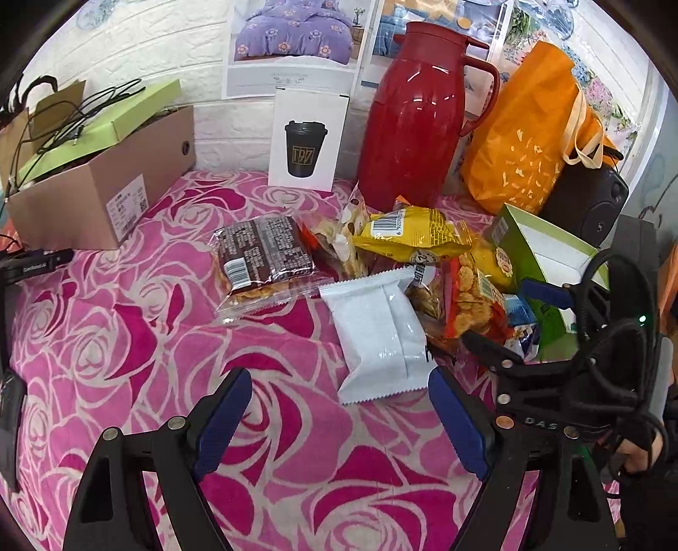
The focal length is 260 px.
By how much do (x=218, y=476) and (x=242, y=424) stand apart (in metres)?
0.044

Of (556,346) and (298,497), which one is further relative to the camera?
(556,346)

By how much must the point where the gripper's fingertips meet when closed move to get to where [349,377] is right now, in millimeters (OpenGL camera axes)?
(7, -22, -51)

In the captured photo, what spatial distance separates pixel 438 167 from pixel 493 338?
9.61 inches

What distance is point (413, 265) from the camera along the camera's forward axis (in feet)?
0.713

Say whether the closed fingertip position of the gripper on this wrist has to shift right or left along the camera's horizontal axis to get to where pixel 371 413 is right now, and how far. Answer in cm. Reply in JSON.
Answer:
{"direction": "right", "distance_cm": 2.3}

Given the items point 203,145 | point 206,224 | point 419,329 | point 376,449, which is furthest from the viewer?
point 203,145

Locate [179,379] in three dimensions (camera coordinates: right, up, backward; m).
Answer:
(-0.124, -0.063, -0.167)

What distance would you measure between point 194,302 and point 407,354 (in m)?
0.179

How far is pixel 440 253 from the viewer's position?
19.3cm

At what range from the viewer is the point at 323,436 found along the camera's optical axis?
164 mm

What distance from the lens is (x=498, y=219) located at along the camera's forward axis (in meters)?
0.317

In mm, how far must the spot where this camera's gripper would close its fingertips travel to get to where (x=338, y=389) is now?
65

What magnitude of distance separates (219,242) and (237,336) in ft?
0.298

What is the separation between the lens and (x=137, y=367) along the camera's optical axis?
0.162 m

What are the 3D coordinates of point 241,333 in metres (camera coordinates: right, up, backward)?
(-0.080, -0.029, -0.200)

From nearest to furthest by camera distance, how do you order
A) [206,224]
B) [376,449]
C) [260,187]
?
[376,449]
[206,224]
[260,187]

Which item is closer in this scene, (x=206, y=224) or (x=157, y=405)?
(x=157, y=405)

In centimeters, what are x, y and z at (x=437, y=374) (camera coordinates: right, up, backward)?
(4.1, -3.2, -10.1)

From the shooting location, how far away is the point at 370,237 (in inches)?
7.83

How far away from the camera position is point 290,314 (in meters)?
0.220

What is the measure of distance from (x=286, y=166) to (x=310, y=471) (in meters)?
0.355

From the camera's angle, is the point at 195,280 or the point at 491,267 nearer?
the point at 195,280

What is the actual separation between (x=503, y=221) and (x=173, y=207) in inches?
17.80

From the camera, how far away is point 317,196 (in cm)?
33.5

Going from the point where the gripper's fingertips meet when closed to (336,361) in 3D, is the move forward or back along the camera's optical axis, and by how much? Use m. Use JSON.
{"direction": "forward", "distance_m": 0.068}

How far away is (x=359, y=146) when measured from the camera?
0.394 metres
